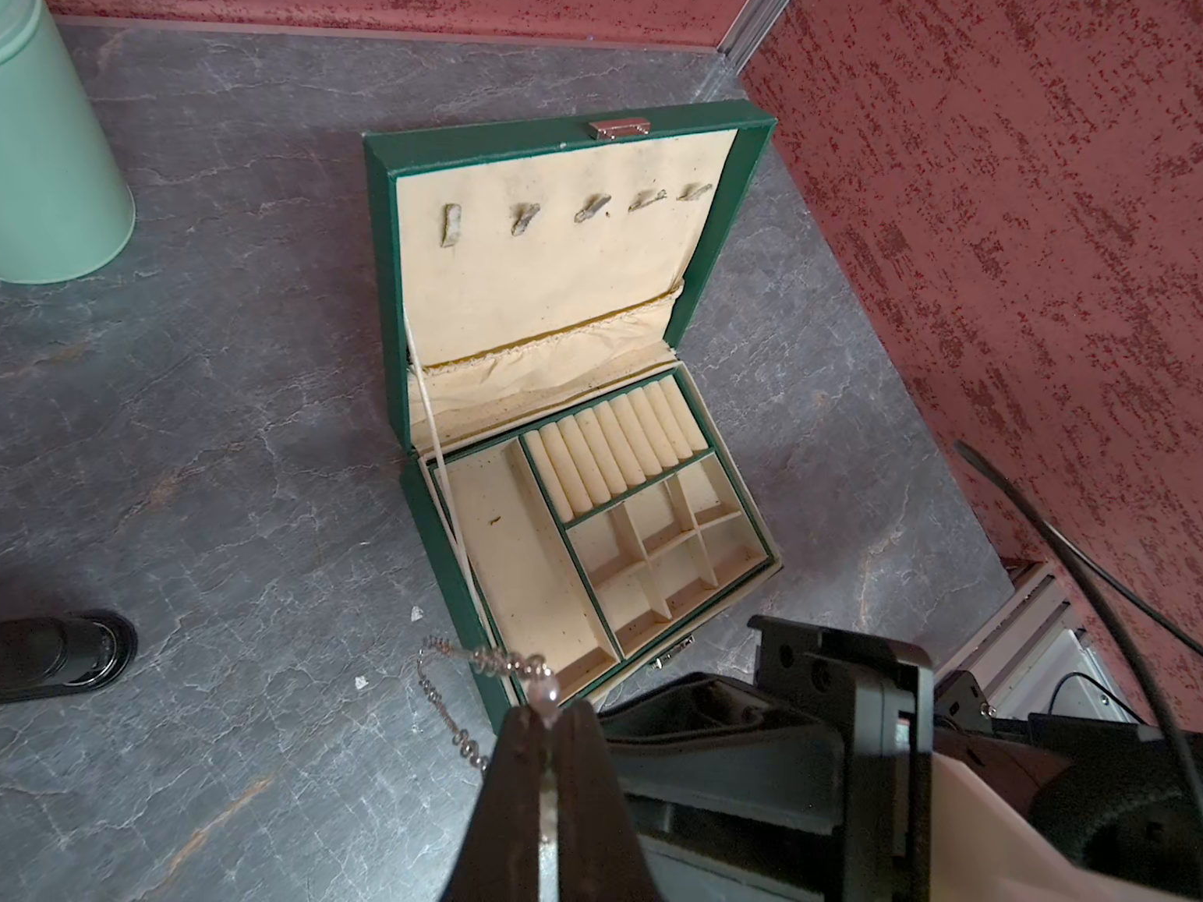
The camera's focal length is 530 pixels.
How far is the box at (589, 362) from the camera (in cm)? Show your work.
Real span ≈ 29.3 cm
Edges: (567, 117), (618, 682)
Span in pixels = √((618 - 567)² + (682 - 117)²) = 567 px
Depth = focal length × real span / span in pixels = 530 × 29.3 / 567 = 27.4 cm
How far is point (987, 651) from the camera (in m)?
0.53
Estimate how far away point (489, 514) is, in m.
0.34
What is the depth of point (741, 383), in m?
0.52
